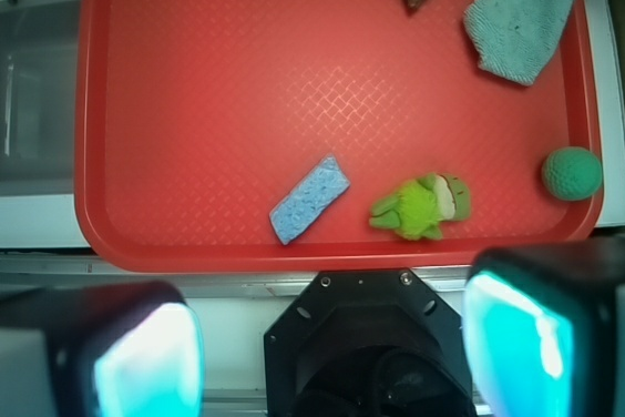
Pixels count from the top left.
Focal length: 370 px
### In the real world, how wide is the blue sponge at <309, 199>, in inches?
1.1

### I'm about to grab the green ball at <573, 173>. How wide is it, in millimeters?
40

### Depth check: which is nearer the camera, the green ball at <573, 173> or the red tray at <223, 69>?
green ball

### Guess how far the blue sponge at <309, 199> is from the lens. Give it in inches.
10.5

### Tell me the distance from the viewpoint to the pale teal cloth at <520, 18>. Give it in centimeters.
29.1

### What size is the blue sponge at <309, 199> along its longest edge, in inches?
2.7

